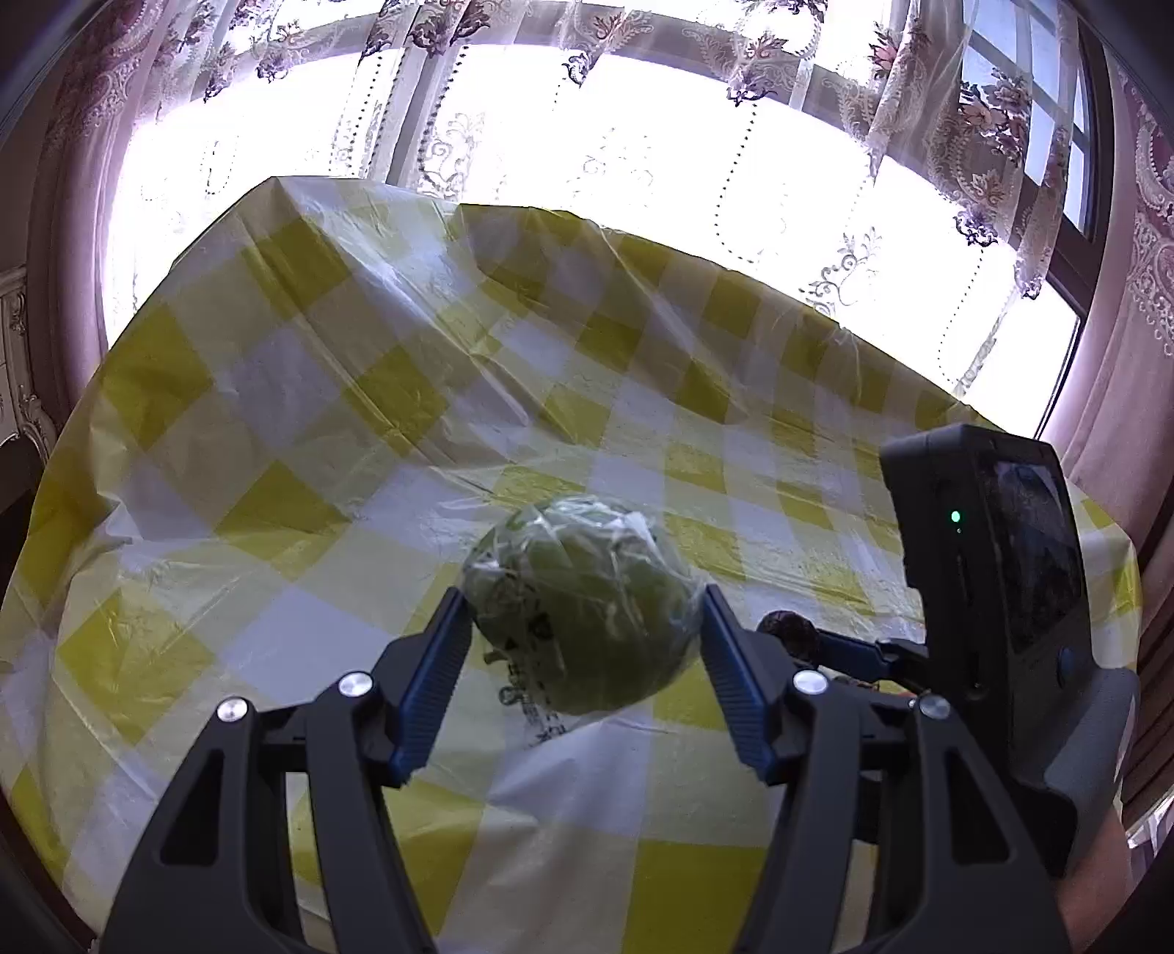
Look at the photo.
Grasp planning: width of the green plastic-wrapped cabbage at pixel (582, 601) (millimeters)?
51 millimeters
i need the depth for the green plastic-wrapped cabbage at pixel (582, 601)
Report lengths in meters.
0.093 meters
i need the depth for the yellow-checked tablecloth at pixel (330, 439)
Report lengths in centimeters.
23.1 centimeters
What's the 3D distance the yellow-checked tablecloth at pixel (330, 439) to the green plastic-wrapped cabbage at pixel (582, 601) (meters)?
0.207 meters
